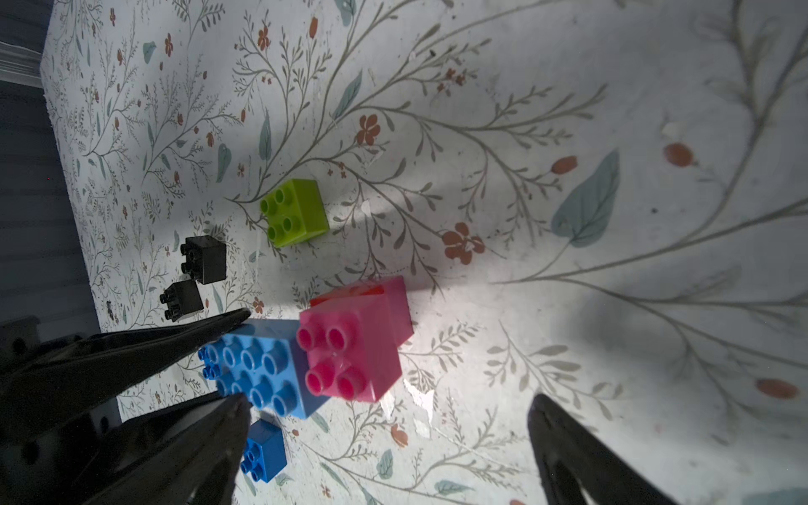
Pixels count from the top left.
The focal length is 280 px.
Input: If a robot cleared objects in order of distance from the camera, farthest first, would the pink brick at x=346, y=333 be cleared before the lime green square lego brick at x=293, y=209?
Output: no
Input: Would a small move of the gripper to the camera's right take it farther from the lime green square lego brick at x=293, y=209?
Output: yes
